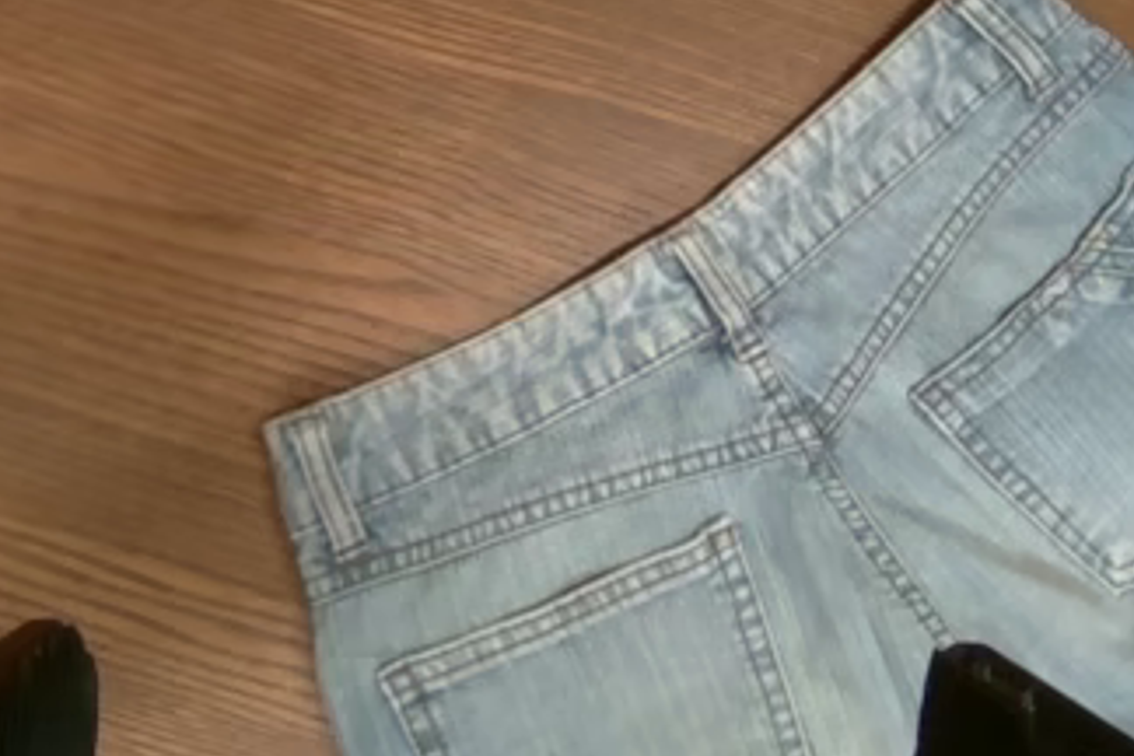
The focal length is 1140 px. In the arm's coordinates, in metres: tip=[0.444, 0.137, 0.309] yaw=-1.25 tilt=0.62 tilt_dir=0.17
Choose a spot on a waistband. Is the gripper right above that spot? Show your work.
Waistband: at (390, 435)
Going straight down, the gripper lands at: (415, 509)
Gap right in the image: about -0.010 m
Gap up in the image: about 0.025 m
Image right, in the arm's axes = (cos(yaw), sin(yaw)) = (cos(-1.25), sin(-1.25)) = (0.315, -0.949)
Image up, in the arm's axes = (-sin(yaw), cos(yaw)) = (0.949, 0.315)
Move = gap right * image right + gap up * image up = -0.010 * (0.315, -0.949) + 0.025 * (0.949, 0.315) = (0.021, 0.017) m
New position = tip + move = (0.444, 0.137) + (0.021, 0.017) = (0.465, 0.154) m
Length of the move = sqrt(0.021^2 + 0.017^2) = 0.027 m
Lined up (within 0.02 m)? 0.027 >= 0.02, so no
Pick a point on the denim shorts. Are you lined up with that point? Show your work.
Denim shorts: at (1013, 390)
Going straight down, the gripper lands at: (415, 509)
Gap right in the image: about 0.225 m
Gap up in the image: about 0.045 m
Image right, in the arm's axes = (cos(yaw), sin(yaw)) = (cos(-1.25), sin(-1.25)) = (0.315, -0.949)
Image up, in the arm's axes = (-sin(yaw), cos(yaw)) = (0.949, 0.315)
Move = gap right * image right + gap up * image up = 0.225 * (0.315, -0.949) + 0.045 * (0.949, 0.315) = (0.114, -0.199) m
New position = tip + move = (0.444, 0.137) + (0.114, -0.199) = (0.558, -0.062) m
Length of the move = sqrt(0.114^2 + (-0.199)^2) = 0.229 m
Lined up (within 0.02 m)? 0.229 >= 0.02, so no
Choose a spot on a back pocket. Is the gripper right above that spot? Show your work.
Back pocket: at (1121, 400)
Going straight down, the gripper lands at: (415, 509)
Gap right in the image: about 0.268 m
Gap up in the image: about 0.043 m
Image right, in the arm's axes = (cos(yaw), sin(yaw)) = (cos(-1.25), sin(-1.25)) = (0.315, -0.949)
Image up, in the arm's axes = (-sin(yaw), cos(yaw)) = (0.949, 0.315)
Move = gap right * image right + gap up * image up = 0.268 * (0.315, -0.949) + 0.043 * (0.949, 0.315) = (0.125, -0.241) m
New position = tip + move = (0.444, 0.137) + (0.125, -0.241) = (0.569, -0.104) m
Length of the move = sqrt(0.125^2 + (-0.241)^2) = 0.271 m
Lined up (within 0.02 m)? 0.271 >= 0.02, so no
